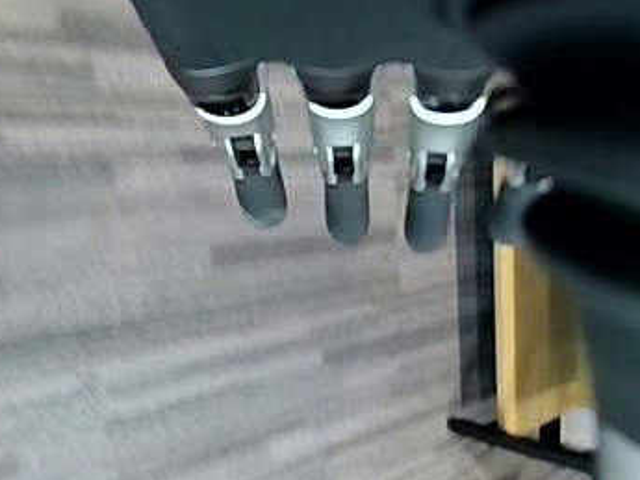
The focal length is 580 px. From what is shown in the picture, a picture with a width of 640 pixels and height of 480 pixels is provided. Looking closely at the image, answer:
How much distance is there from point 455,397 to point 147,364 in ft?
1.833

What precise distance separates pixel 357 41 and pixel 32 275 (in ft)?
2.036

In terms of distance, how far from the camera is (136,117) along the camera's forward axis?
69.6 centimetres

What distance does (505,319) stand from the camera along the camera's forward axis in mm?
914

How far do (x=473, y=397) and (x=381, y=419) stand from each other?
0.239m

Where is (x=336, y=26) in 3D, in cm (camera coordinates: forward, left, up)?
(9.0, -0.3, 3.0)

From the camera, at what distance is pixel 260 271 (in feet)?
2.559

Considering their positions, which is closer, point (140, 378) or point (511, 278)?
point (140, 378)

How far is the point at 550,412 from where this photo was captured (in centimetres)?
96.0

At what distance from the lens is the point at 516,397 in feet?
3.019

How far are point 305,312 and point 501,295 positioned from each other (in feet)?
1.086

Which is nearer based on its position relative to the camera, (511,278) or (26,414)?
(26,414)

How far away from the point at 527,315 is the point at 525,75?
3.069 feet

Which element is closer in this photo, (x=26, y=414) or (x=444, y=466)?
(x=26, y=414)

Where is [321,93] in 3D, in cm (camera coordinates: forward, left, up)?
(14.1, -0.1, 3.3)

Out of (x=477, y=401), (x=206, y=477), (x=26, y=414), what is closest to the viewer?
(x=26, y=414)

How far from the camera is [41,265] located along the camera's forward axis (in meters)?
0.644

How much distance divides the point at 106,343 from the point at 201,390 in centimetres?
12.5

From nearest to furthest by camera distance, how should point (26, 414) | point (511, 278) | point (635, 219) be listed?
1. point (635, 219)
2. point (26, 414)
3. point (511, 278)

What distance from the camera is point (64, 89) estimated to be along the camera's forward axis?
2.155 feet

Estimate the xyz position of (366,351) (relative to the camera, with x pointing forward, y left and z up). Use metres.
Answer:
(0.884, -0.070, -0.173)

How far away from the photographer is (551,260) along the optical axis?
67 millimetres

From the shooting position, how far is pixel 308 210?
0.819 m
